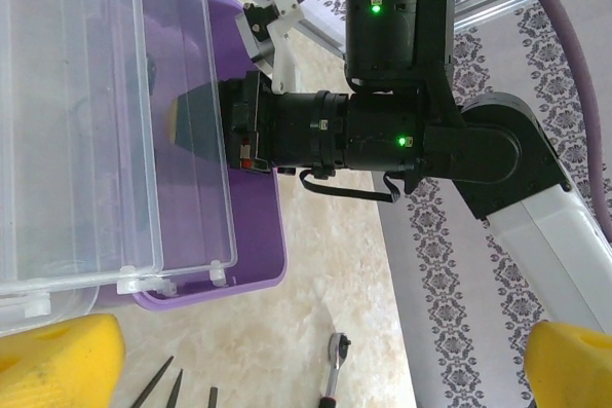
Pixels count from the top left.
alignment offset from the tool axis to the handle (millimetres): right: 3 and down: 353
the handle distance from lens (millimetres): 465
